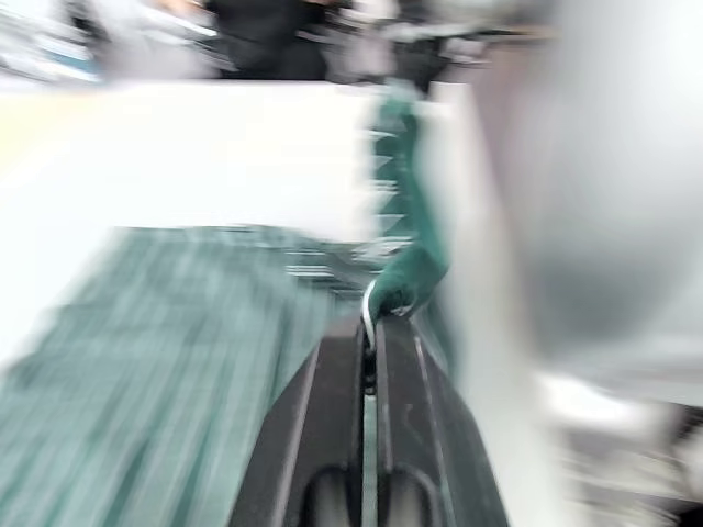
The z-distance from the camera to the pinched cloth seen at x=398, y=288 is 0.09 metres.
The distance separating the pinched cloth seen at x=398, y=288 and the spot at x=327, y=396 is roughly 0.04 metres.
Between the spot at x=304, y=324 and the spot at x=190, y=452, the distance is 0.09 metres.
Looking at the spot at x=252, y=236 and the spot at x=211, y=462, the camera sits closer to the spot at x=211, y=462.
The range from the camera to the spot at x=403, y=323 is 0.08 metres.
